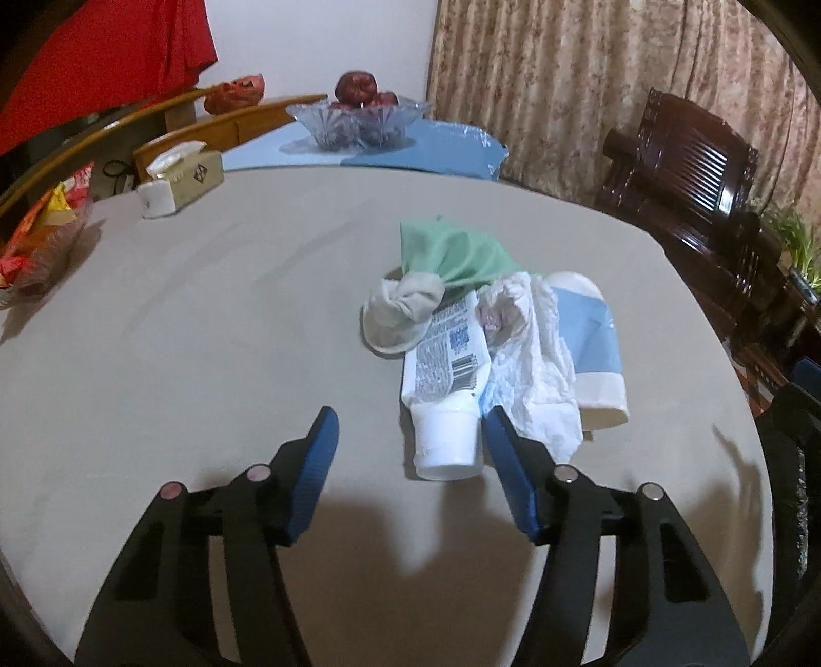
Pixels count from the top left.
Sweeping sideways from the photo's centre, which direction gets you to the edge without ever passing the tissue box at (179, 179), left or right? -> right
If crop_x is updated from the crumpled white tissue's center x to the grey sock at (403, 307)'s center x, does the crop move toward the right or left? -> left
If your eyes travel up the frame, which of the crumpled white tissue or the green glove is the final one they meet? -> the green glove
